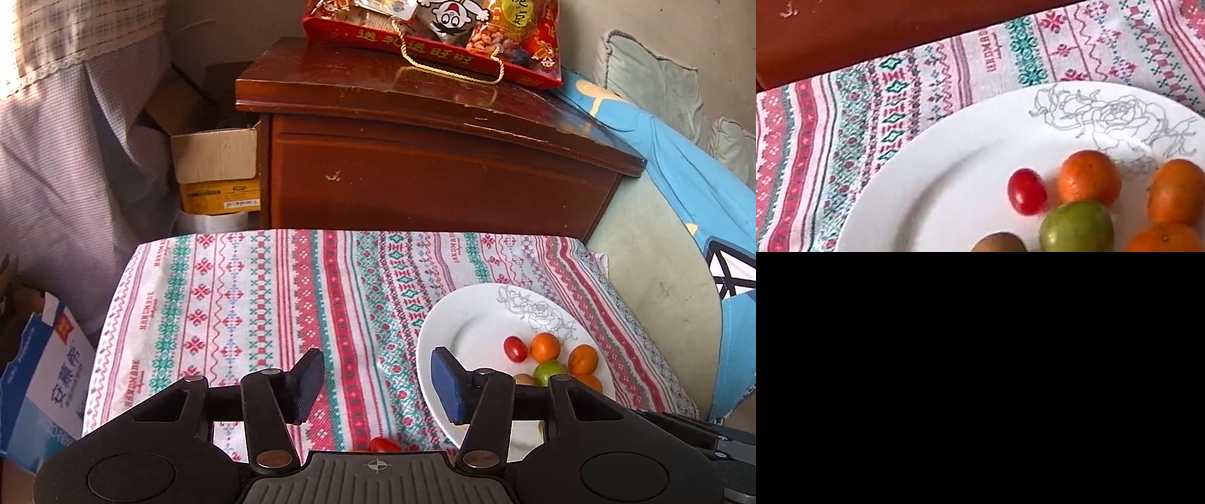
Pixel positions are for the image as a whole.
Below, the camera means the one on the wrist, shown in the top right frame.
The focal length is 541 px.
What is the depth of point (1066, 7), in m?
0.361
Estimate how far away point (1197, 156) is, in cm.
23.5
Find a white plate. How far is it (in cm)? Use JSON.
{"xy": [958, 162], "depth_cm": 30.1}
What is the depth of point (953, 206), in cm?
28.2
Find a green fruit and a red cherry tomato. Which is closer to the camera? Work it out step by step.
Green fruit: at (1076, 234), depth ≈ 21.3 cm
Red cherry tomato: at (1027, 191), depth ≈ 25.1 cm
Comparison: 21.3 < 25.1
Closer: green fruit
